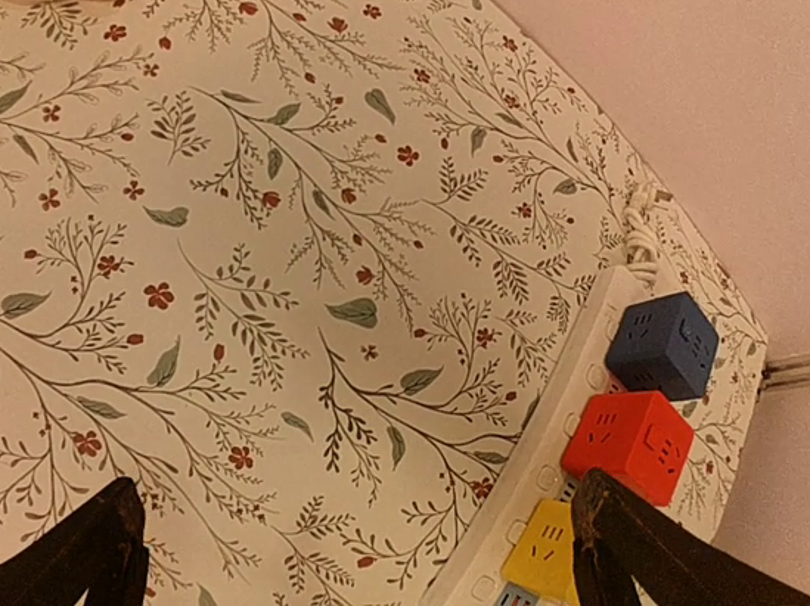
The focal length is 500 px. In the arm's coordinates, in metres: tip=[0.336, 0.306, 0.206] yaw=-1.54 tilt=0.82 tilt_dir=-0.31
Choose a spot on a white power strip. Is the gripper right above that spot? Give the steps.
White power strip: at (469, 580)
Where the gripper would land: (242, 448)
Error right in the image: about 0.130 m
Error up in the image: about -0.090 m
Image right, in the arm's axes = (cos(yaw), sin(yaw)) = (cos(-1.54), sin(-1.54)) = (0.031, -1.000)
Image up, in the arm's axes = (-sin(yaw), cos(yaw)) = (1.000, 0.031)
Move = error right * image right + error up * image up = 0.130 * (0.031, -1.000) + (-0.090) * (1.000, 0.031) = (-0.086, -0.133) m
Goal = tip + move = (0.336, 0.306) + (-0.086, -0.133) = (0.250, 0.173) m
Length of the move = sqrt((-0.086)^2 + (-0.133)^2) = 0.158 m
Lined up (within 0.02 m)? 0.158 >= 0.02, so no
